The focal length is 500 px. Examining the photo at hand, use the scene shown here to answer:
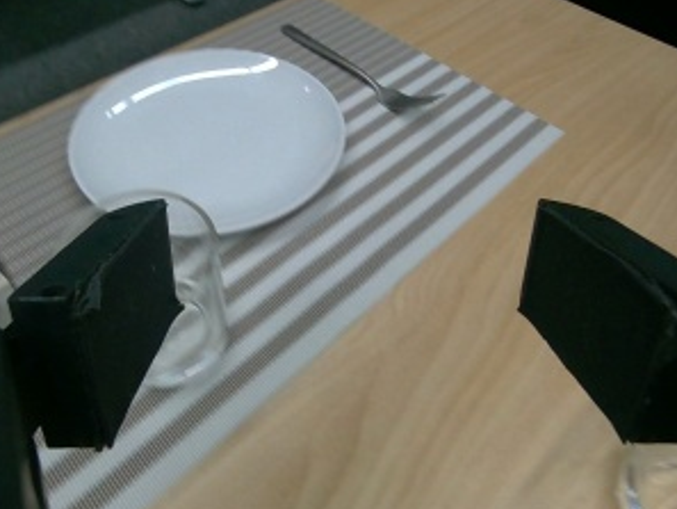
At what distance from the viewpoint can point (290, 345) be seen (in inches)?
11.44

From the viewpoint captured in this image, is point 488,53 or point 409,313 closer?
point 409,313

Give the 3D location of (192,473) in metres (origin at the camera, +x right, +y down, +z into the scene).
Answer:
(-0.074, 0.110, 0.247)

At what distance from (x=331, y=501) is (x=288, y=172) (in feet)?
0.720

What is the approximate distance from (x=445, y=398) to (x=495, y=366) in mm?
38

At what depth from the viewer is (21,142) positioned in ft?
1.225

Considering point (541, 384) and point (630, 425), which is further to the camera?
point (541, 384)

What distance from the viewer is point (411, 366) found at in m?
0.289

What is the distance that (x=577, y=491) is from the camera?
0.839 ft

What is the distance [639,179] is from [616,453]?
22.7 centimetres

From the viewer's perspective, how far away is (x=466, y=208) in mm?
363

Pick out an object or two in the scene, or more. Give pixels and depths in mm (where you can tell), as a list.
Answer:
- clear glass (192,275)
- striped placemat (431,170): 383 mm
- white plate (210,135): 382 mm

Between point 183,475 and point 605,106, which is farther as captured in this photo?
point 605,106

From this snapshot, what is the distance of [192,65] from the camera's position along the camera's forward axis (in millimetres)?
420

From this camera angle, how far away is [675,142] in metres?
0.424

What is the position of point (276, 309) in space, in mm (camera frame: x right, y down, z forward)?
(-38, 34, 304)

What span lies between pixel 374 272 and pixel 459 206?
0.088 m

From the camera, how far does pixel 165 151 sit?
0.369m
